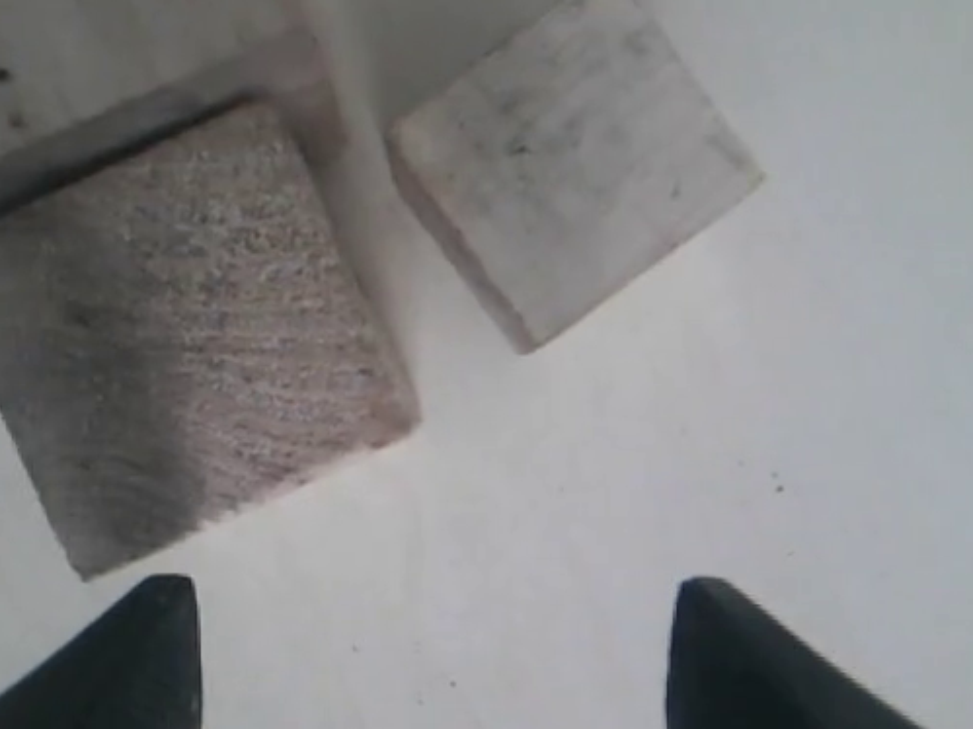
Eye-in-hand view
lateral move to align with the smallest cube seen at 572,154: 2.0 cm to the right
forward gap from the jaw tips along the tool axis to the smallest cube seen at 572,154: 2.9 cm
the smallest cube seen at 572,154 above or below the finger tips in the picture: above
